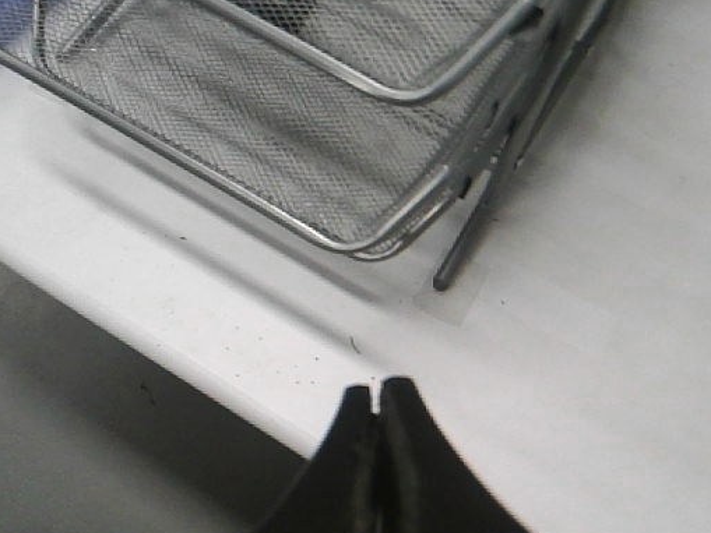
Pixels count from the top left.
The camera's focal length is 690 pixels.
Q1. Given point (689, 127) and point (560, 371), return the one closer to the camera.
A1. point (560, 371)

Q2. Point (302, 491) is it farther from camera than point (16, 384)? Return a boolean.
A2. false

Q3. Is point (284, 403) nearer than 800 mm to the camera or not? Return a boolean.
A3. true

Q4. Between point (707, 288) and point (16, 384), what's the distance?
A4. ~1066 mm

